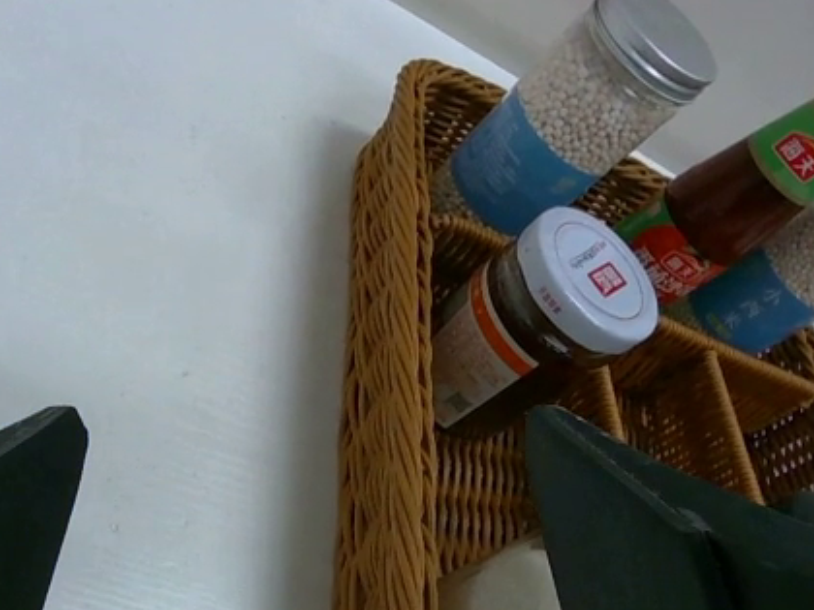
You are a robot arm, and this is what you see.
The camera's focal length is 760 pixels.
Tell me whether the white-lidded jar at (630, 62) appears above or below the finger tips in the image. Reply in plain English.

In the image, the white-lidded jar at (630, 62) is above the finger tips.

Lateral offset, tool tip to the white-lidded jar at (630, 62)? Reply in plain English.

It comes to 12.4 cm to the right.

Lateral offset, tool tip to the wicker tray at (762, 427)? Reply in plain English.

It comes to 26.0 cm to the right.

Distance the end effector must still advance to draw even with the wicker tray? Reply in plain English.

15.7 cm or so.

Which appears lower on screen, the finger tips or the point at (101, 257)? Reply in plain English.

In the photo, the finger tips appear lower than the point at (101, 257).

